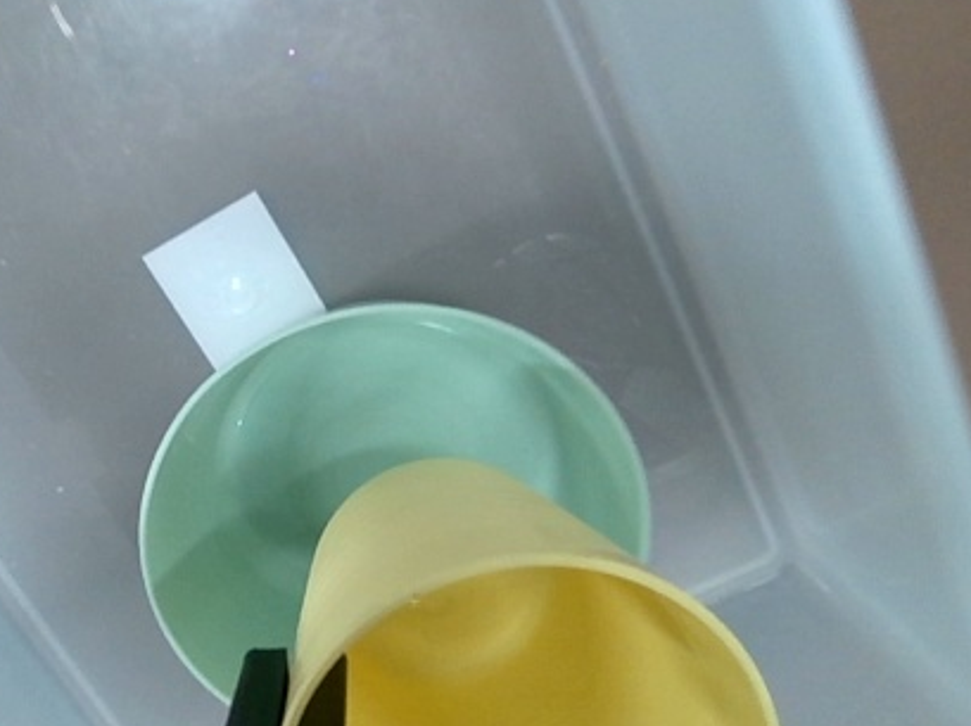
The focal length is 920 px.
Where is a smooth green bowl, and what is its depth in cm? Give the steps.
Position in the image: (362, 392)
Opposite edges: (140, 552), (606, 396)
Apparent span = √((606 - 140)² + (552 - 396)²) = 491 px
Actual span ≈ 12.3 cm
Distance = focal length × actual span / apparent span = 920 × 12.3 / 491 = 23.0 cm
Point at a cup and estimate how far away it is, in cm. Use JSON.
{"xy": [516, 648], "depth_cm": 22.5}
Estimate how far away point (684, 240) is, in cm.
24.0
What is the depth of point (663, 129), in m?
0.231
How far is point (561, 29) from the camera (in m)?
0.223
